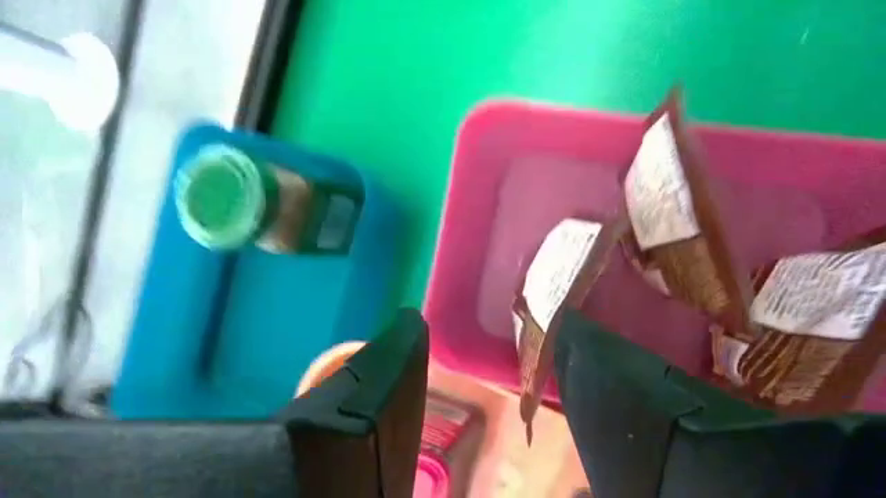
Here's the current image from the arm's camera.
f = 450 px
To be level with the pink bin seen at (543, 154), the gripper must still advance 16.6 cm.
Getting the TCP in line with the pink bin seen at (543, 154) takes 4.5 cm right and 2.1 cm up.
